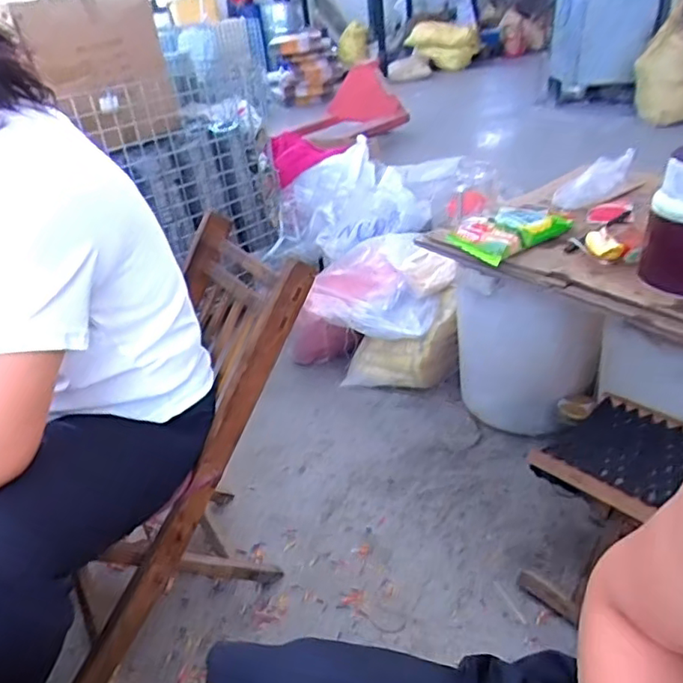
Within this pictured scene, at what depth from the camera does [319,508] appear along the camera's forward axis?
1301mm

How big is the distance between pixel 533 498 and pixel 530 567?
174mm

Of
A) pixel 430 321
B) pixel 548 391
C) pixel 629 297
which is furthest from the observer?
pixel 430 321

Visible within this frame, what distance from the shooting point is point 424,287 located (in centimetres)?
149.3

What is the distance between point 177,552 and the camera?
959 millimetres

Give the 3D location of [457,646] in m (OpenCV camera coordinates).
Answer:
(0.192, 0.507, 0.998)

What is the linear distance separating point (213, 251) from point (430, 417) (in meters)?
0.70

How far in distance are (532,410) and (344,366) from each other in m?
0.56

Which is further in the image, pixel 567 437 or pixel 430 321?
pixel 430 321

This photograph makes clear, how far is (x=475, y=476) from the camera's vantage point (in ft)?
4.41

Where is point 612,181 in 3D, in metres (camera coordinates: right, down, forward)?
(0.601, -0.354, 1.332)

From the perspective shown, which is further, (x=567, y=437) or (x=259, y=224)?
(x=259, y=224)

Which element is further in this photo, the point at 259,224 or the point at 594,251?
the point at 259,224

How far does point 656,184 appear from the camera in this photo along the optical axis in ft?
4.57

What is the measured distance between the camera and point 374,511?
4.223ft

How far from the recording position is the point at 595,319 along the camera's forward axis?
39.88 inches

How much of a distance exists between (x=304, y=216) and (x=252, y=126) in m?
0.34

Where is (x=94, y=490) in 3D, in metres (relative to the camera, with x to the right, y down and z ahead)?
(-0.303, 0.183, 0.738)

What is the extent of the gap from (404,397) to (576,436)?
0.62 metres

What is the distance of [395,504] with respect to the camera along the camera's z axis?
1.30 m

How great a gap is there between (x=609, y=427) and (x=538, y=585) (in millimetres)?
309

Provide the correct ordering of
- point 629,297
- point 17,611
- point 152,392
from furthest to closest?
point 629,297 > point 152,392 > point 17,611

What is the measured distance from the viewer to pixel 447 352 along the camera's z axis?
1.56 m
